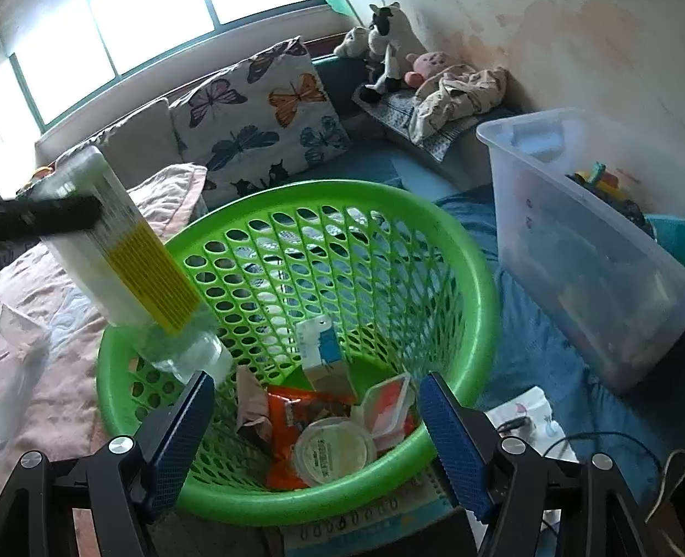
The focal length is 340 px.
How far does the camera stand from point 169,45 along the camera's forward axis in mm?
1501

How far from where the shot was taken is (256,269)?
1.106 ft

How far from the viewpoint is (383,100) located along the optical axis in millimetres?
1076

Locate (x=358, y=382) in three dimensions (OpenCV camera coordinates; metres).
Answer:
(0.021, 0.129, 0.408)

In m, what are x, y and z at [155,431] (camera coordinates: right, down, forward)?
(-0.049, 0.041, 0.074)

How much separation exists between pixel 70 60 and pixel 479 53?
7.567 ft

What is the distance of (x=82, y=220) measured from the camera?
0.390 ft

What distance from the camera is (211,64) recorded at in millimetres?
1542

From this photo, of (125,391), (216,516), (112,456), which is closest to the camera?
(112,456)

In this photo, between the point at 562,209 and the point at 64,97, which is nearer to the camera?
the point at 562,209

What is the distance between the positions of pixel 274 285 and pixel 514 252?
0.41 meters

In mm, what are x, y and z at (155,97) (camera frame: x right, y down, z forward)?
(-1059, -1072, 1544)

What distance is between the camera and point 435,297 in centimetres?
25.9

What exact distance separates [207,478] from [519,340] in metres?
0.47

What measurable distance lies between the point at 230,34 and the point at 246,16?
0.20m

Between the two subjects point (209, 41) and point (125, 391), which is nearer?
point (125, 391)

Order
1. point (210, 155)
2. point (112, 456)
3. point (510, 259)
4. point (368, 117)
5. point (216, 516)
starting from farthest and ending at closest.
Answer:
point (368, 117) > point (210, 155) > point (510, 259) > point (216, 516) > point (112, 456)

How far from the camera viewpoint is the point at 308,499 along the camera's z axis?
11.8 cm

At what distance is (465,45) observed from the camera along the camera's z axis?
796 mm

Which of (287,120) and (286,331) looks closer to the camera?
(286,331)

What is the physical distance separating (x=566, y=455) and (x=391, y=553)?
0.24 meters

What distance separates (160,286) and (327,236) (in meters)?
0.18

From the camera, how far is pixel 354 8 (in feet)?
3.88
